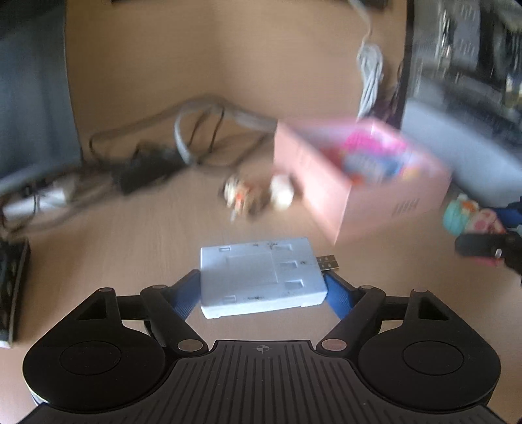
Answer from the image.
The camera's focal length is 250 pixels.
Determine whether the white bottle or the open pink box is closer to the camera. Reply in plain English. From the camera's viewpoint, the closer of the white bottle and the open pink box is the open pink box.
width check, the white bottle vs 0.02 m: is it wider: yes
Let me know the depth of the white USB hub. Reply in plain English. The picture puts the white USB hub at a depth of 0.137 m.
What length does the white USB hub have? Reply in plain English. Judging from the image, the white USB hub is about 0.070 m long.
